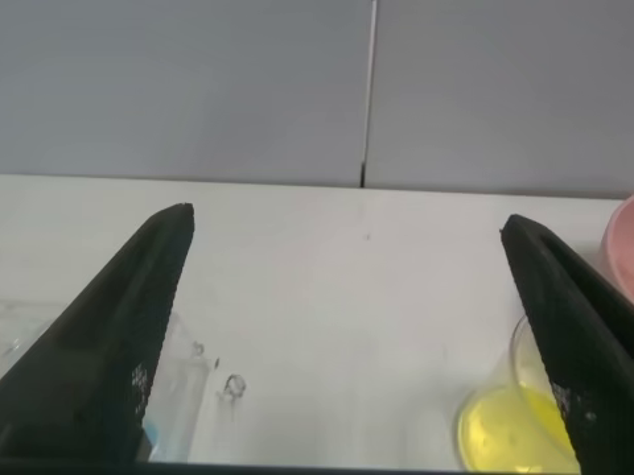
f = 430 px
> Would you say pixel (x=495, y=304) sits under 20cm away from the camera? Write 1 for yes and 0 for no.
0
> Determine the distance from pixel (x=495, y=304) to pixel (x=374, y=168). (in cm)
15.0cm
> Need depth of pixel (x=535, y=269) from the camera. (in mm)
103mm
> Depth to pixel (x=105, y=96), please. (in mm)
344mm
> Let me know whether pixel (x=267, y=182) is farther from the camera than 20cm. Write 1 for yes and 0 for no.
1
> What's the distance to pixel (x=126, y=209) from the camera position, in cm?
38.7cm
